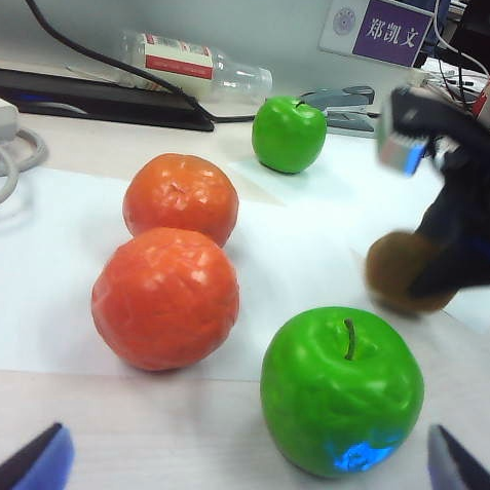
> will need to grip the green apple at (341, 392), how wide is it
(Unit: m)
The breadth of the green apple at (341, 392) is about 0.079 meters.
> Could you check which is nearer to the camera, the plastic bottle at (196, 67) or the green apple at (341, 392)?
Comparing the plastic bottle at (196, 67) with the green apple at (341, 392), the nearer to the camera is the green apple.
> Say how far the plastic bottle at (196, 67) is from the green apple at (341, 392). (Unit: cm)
The green apple at (341, 392) lies at a distance from the plastic bottle at (196, 67) of about 49.5 centimeters.
